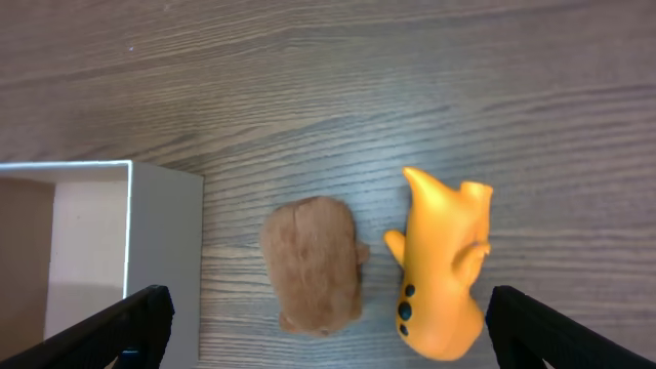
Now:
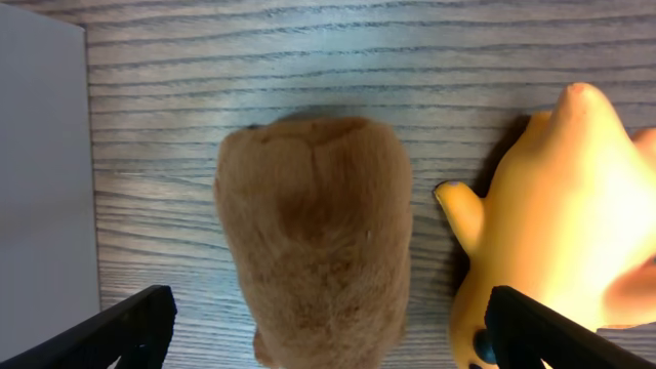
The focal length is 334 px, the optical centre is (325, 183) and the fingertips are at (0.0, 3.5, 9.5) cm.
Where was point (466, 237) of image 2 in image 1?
[399, 258]
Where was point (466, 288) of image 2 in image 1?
[403, 288]
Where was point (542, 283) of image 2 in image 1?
[425, 268]
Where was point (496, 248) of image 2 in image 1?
[407, 257]
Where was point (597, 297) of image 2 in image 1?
[448, 270]
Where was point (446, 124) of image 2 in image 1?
[382, 198]
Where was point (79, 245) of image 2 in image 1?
[190, 287]
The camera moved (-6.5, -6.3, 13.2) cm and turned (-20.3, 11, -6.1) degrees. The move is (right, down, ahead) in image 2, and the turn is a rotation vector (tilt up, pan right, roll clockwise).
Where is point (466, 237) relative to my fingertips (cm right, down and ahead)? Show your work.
Match in image 1: (399, 258)
Lens distortion: small
Corrected for the turn = (399, 258) rotated by (20.3, -11, 6.1) degrees = (331, 141)
Disparity in x = 331 − 466 = -135 px
Pixels from centre = 331 − 325 = 6 px
Depth = (focal length × move right − pixels from centre × move ahead) / disparity = (334 × (-6.5) − 6 × 13.2) / (-135) = (-2171 − 79.2) / (-135) = -2250.2 / (-135) = 16.7 cm
Right of the camera = (x − centre x) × depth / focal length = (466 − 325) × 16.7 / 334 = 7.0 cm
Down from the camera = (y − centre y) × depth / focal length = (237 − 183) × 16.7 / 334 = 2.7 cm
Offset = (right, down, depth) − fingertips = (7.0, 2.7, 16.7) − (0.0, 3.5, 9.5) = (7.0, -0.8, 7.2) cm
Between the fingers? no
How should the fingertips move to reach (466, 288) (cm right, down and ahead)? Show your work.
Match in image 1: (403, 288)
Lens distortion: small
Corrected for the turn = (403, 288) rotated by (20.3, -11, 6.1) degrees = (330, 169)
Disparity in x = 330 − 466 = -136 px
Pixels from centre = 330 − 325 = 5 px
Depth = (focal length × move right − pixels from centre × move ahead) / disparity = (334 × (-6.5) − 5 × 13.2) / (-136) = (-2171 − 66) / (-136) = -2237 / (-136) = 16.4 cm
Right of the camera ≈ 7.1 cm
Down from the camera ≈ 5.3 cm
Offset = (right, down, depth) − fingertips = (7.1, 5.3, 16.4) − (0.0, 3.5, 9.5) = (7.1, 1.8, 6.9) cm
Between the fingers? no
